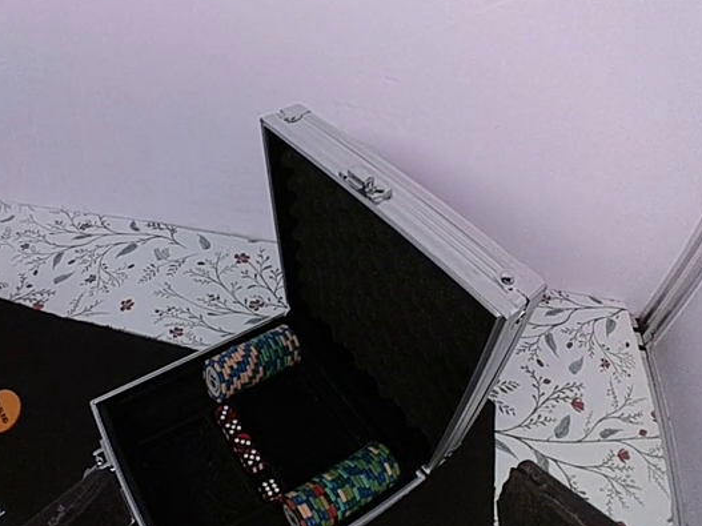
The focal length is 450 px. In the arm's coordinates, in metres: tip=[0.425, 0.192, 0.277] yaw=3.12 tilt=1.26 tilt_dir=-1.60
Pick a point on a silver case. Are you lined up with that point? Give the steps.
Silver case: pixel (478, 264)
Spot straight below the gripper: below the image
Offset right in the image: about 0.074 m
Offset up in the image: about 0.104 m
Image right, in the arm's axes = (cos(yaw), sin(yaw)) = (cos(3.12), sin(3.12)) = (-1.000, 0.022)
Image up, in the arm's axes = (-sin(yaw), cos(yaw)) = (-0.022, -1.000)
Move = offset right * image right + offset up * image up = 0.074 * (-1.000, 0.022) + 0.104 * (-0.022, -1.000) = (-0.076, -0.102) m
New position = tip + move = (0.425, 0.192) + (-0.076, -0.102) = (0.349, 0.090) m
Distance to move = sqrt((-0.076)^2 + (-0.102)^2) = 0.127 m
Lined up (within 0.02 m)? 0.127 >= 0.02, so no
